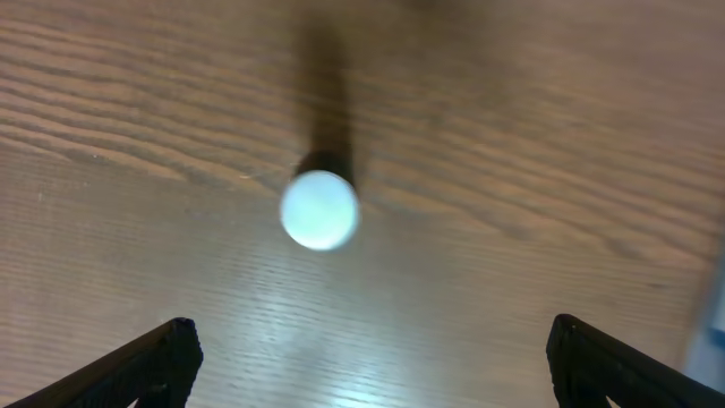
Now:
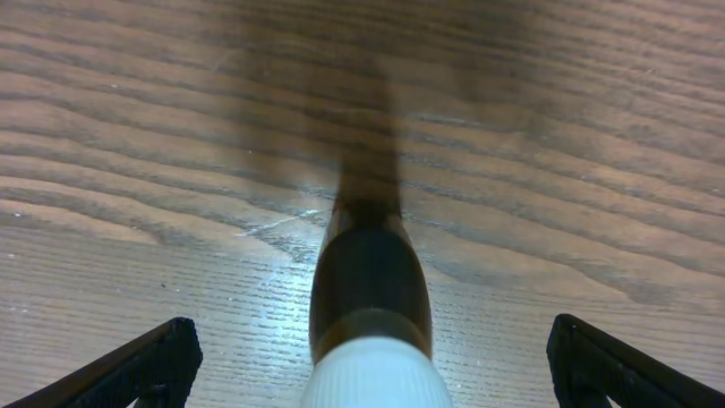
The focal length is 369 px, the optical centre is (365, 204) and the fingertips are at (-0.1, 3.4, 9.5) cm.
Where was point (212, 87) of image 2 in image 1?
[235, 81]
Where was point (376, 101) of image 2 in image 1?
[337, 95]
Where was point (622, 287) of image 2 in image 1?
[497, 226]
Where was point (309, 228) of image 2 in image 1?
[291, 174]
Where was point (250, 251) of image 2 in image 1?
[250, 188]
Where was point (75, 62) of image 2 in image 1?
[150, 61]
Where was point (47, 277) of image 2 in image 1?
[107, 201]
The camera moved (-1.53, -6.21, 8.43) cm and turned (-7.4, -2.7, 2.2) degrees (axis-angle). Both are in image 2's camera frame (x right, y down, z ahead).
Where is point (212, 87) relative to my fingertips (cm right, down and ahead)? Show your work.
Same point in image 1: (235, 81)
Lens distortion: small
With the camera's turn undone = (235, 81) rotated by (7.4, 2.7, -2.2) degrees = (242, 33)
Shift in y = 33 - 87 = -54 px
Pixels from centre = 33 - 204 = -171 px
Depth = (focal length * move down - pixels from centre * move ahead) / shift = (369 * (-6.21) - (-171) * 8.43) / (-54) = (-2291.49 - (-1441.53)) / (-54) = -849.96 / (-54) = 15.7 cm
Right of the camera = (x - centre x) * depth / focal length = (212 - 365) * 15.7 / 369 = -6.5 cm
Down from the camera = (y - centre y) * depth / focal length = (87 - 204) * 15.7 / 369 = -5.0 cm
From the fingertips = (right, down, depth) - fingertips = (-6.5, -5.0, 15.7) - (-0.1, 3.4, 9.5) = (-6.4, -8.4, 6.2) cm
Is that point where the fingertips would close? no
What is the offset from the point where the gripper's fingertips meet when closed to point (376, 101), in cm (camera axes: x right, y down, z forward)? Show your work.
Same point in image 1: (337, 95)
Lens distortion: small
With the camera's turn undone = (337, 95) rotated by (7.4, 2.7, -2.2) degrees = (348, 42)
Shift in y = 42 - 101 = -59 px
Pixels from centre = 42 - 204 = -162 px
Depth = (focal length * move down - pixels from centre * move ahead) / shift = (369 * (-6.21) - (-162) * 8.43) / (-59) = (-2291.49 - (-1365.66)) / (-59) = -925.83 / (-59) = 15.7 cm
Right of the camera = (x - centre x) * depth / focal length = (376 - 365) * 15.7 / 369 = 0.5 cm
Down from the camera = (y - centre y) * depth / focal length = (101 - 204) * 15.7 / 369 = -4.4 cm
From the fingertips = (right, down, depth) - fingertips = (0.5, -4.4, 15.7) - (-0.1, 3.4, 9.5) = (0.6, -7.8, 6.2) cm
Is that point where the fingertips would close? no
